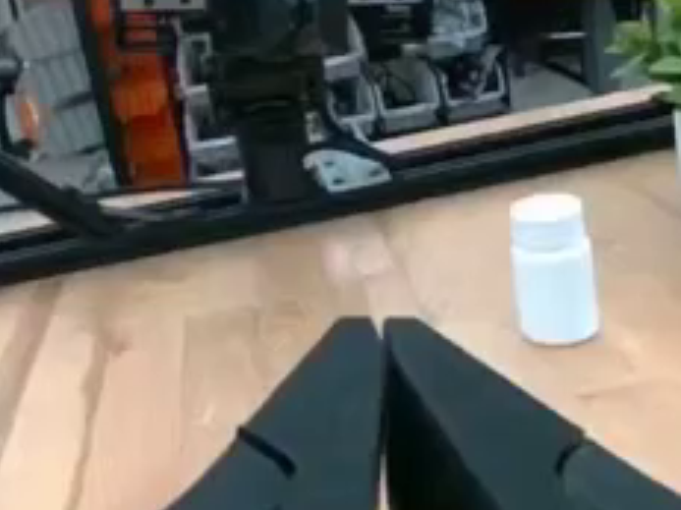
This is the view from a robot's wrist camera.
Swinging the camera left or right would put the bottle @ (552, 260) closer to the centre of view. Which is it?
Right
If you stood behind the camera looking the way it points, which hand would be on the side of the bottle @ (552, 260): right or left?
Right
